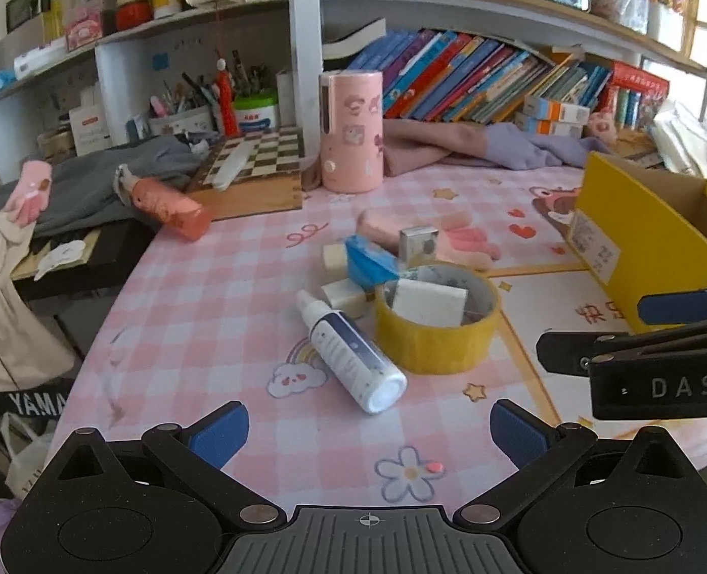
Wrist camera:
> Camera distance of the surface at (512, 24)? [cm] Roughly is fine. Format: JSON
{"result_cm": 66}
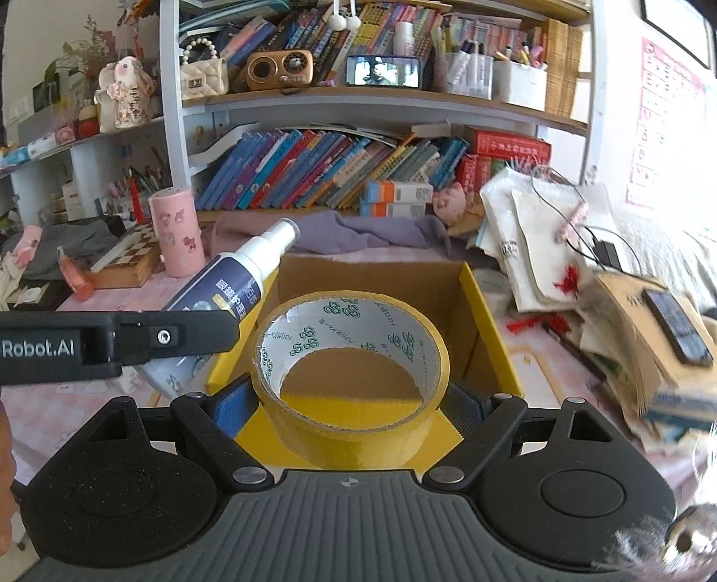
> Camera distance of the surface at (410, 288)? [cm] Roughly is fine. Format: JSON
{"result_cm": 41}
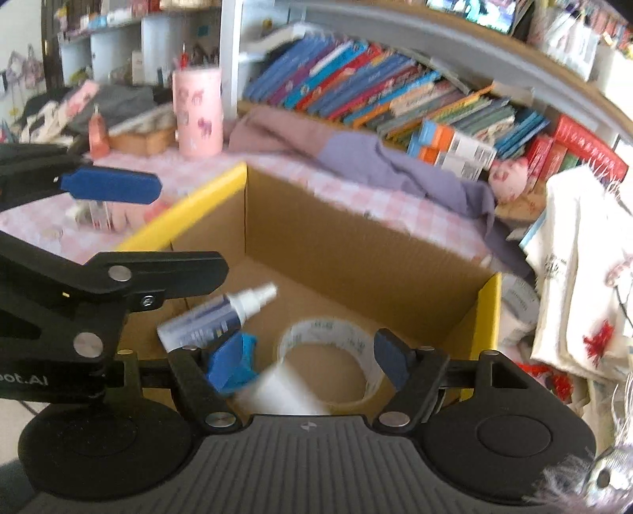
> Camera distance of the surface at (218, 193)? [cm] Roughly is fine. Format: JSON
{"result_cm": 23}
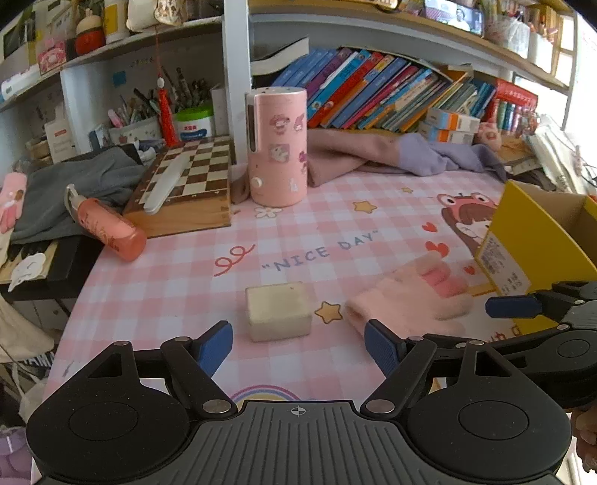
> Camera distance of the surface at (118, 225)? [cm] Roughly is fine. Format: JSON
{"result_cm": 28}
